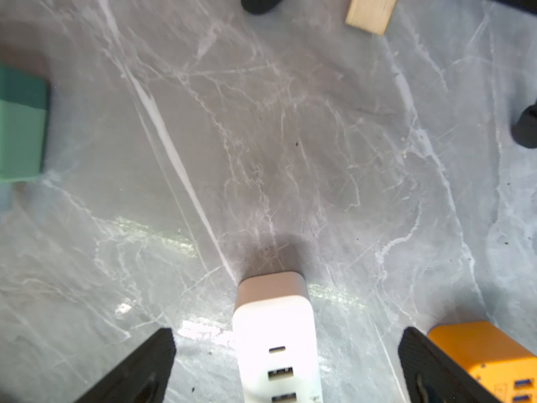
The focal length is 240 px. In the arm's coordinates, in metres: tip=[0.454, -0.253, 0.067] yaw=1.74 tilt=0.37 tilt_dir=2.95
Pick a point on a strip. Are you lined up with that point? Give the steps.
Strip: at (272, 320)
Going straight down, the gripper lands at: (283, 313)
Gap right in the picture ≈ -0.005 m
Gap up in the picture ≈ -0.002 m
Picture right, in the arm's axes = (cos(yaw), sin(yaw)) = (cos(1.74), sin(1.74)) = (-0.168, 0.986)
Picture up, in the arm's axes = (-sin(yaw), cos(yaw)) = (-0.986, -0.168)
Move = gap right × picture right + gap up × picture up = -0.005 × (-0.168, 0.986) + (-0.002) × (-0.986, -0.168) = (0.003, -0.005) m
Goal = tip + move = (0.454, -0.253) + (0.003, -0.005) = (0.457, -0.258) m
Distance to move = √(0.003² + (-0.005)²) = 0.006 m
Lined up (within 0.02 m)? 0.006 < 0.02, so yes
